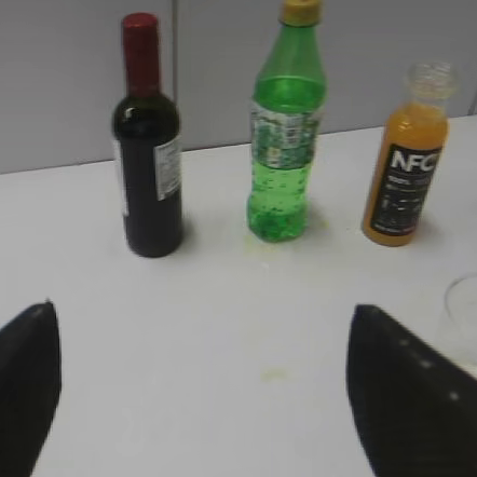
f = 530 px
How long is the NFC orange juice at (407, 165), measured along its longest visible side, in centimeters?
~18.7cm
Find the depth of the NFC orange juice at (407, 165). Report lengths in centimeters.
~47.6cm
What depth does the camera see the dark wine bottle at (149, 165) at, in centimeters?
~45.7cm
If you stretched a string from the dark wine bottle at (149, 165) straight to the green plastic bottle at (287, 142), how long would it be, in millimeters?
~124mm
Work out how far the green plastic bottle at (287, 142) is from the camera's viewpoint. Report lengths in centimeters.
~47.0cm
